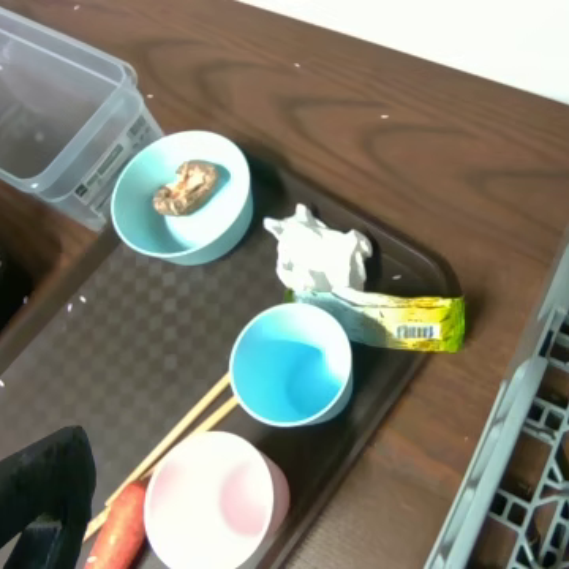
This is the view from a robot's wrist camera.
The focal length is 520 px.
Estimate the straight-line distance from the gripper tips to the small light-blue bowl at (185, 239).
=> 405 millimeters
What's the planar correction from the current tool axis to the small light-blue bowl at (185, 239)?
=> 158 millimeters left; 85 millimeters down
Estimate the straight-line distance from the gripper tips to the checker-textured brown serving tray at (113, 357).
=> 390 millimeters
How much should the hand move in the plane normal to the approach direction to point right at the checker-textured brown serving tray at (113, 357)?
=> 207 millimeters left; 163 millimeters down
